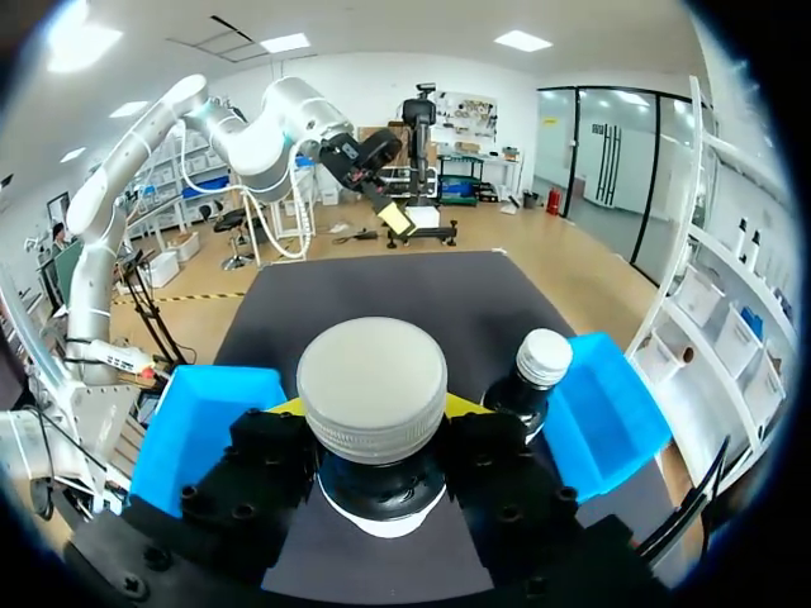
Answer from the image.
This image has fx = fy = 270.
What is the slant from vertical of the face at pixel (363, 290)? about 90 deg
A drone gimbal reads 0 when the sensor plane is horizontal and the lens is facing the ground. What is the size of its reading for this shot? about 54 deg
